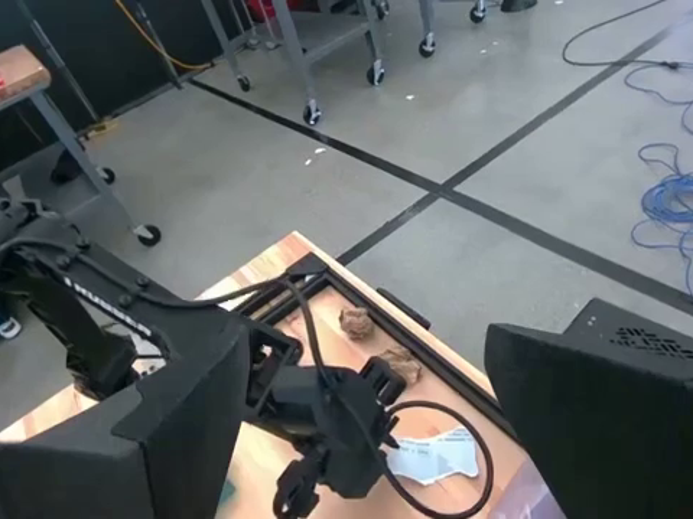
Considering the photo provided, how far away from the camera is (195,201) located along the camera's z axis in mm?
2759

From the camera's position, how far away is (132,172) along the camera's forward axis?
130.22 inches

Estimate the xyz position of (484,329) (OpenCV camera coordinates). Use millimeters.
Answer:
(463, 236, 1599)

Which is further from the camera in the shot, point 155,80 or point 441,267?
point 155,80

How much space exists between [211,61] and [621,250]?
3.982 meters

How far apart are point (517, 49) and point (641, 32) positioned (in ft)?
2.178

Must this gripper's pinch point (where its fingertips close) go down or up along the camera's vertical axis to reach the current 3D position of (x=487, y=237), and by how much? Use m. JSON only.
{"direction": "up", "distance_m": 0.110}

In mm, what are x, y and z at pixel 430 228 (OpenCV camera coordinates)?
(363, -134, 2046)

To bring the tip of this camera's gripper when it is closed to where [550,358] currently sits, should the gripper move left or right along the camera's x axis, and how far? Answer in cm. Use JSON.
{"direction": "right", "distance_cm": 3.1}

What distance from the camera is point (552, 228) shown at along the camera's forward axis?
1.863 metres

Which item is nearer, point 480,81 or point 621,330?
point 621,330

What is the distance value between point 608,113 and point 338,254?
1.480 metres

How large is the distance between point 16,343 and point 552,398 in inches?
105.67

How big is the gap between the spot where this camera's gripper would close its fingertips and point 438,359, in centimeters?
56.0

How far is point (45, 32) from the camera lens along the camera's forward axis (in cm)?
351.8

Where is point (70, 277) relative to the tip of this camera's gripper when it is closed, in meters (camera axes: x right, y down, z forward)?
(-0.251, -0.003, 0.292)

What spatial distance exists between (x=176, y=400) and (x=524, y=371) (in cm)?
6.2

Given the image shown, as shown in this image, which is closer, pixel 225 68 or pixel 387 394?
pixel 387 394

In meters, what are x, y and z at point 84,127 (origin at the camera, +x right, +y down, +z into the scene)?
(-2.333, -1.176, 4.023)

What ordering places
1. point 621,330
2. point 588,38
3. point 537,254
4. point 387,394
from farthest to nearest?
point 588,38 → point 537,254 → point 621,330 → point 387,394

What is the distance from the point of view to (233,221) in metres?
2.498

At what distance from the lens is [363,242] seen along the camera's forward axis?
209.6cm

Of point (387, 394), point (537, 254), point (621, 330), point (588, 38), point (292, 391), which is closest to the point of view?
point (292, 391)

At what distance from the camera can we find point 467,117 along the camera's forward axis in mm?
2628

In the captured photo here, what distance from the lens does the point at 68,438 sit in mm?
59

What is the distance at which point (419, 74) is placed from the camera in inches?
124.96

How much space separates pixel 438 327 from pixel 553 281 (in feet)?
1.440
